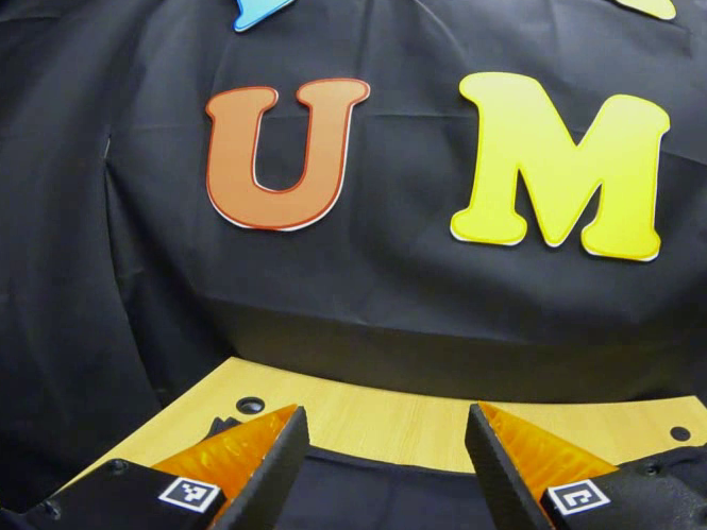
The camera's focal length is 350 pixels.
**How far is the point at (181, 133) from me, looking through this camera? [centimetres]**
It's roughly 59.6 centimetres from the lens.

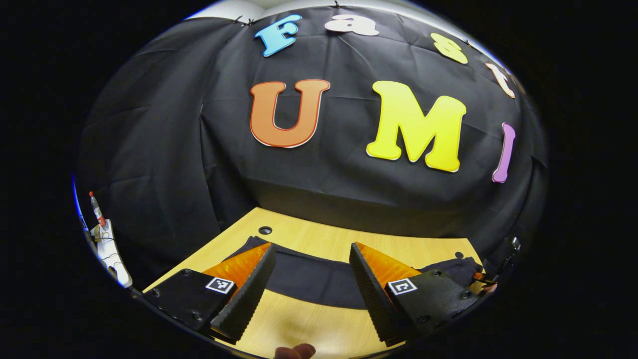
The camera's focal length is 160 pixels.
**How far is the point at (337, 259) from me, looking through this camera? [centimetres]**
It's roughly 46.8 centimetres from the lens.

